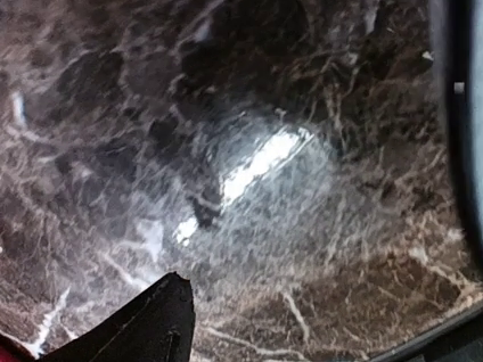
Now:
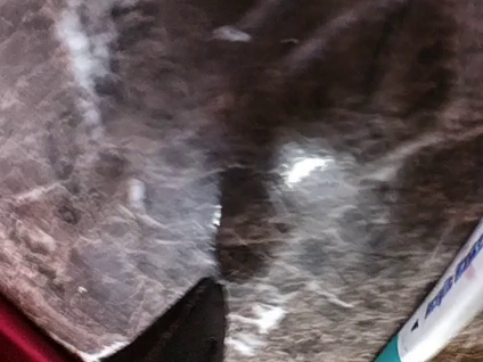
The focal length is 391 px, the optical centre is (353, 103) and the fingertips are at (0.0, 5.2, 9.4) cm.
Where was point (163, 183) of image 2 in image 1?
[36, 89]
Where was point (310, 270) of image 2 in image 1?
[169, 164]
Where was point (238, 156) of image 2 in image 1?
[85, 41]
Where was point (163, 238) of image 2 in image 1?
[45, 154]
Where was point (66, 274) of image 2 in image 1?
out of view
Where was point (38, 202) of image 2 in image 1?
out of view
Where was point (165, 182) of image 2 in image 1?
[37, 87]
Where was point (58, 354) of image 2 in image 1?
[5, 349]
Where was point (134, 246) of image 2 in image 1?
[27, 173]
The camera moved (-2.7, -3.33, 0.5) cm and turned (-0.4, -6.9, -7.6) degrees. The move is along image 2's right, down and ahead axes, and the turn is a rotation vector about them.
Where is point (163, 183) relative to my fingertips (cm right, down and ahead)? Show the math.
In image 1: (36, 89)
Lens distortion: too large to triangulate
Estimated depth ≈ 8.3 cm
Right of the camera ≈ -4.5 cm
Down from the camera ≈ 1.9 cm
Offset = (right, down, depth) - fingertips = (-4.5, 1.9, 8.3) - (0.0, 5.2, 9.4) = (-4.5, -3.3, -1.1) cm
Between the fingers? no
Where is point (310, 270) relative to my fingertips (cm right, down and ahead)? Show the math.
In image 1: (169, 164)
Lens distortion: significant, but it mostly cancels in the depth
Corrected for the turn = (169, 164) rotated by (0.4, 6.9, 7.6) degrees = (218, 138)
Disparity in y = 138 - 270 = -132 px
Pixels from centre = 138 - 103 = 35 px
Depth = (focal length * move down - pixels from centre * move ahead) / disparity = (391 * (-3.33) - 35 * 0.5) / (-132) = (-1302.03 - 17.5) / (-132) = -1319.53 / (-132) = 10.0 cm
Right of the camera ≈ -1.2 cm
Down from the camera ≈ 4.6 cm
Offset = (right, down, depth) - fingertips = (-1.2, 4.6, 10.0) - (0.0, 5.2, 9.4) = (-1.2, -0.6, 0.6) cm
Between the fingers? maybe
